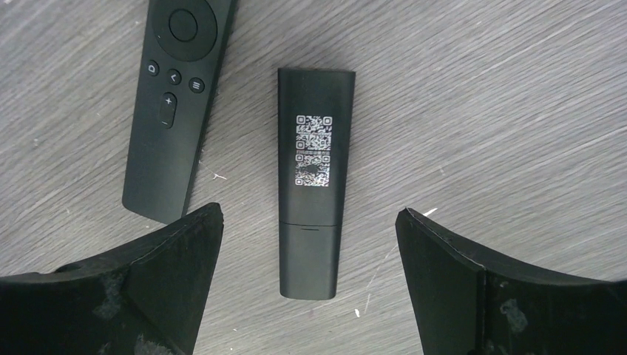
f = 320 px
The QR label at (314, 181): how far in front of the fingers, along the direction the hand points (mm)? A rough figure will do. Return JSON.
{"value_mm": 33}

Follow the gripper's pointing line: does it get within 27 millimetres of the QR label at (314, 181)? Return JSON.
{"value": true}

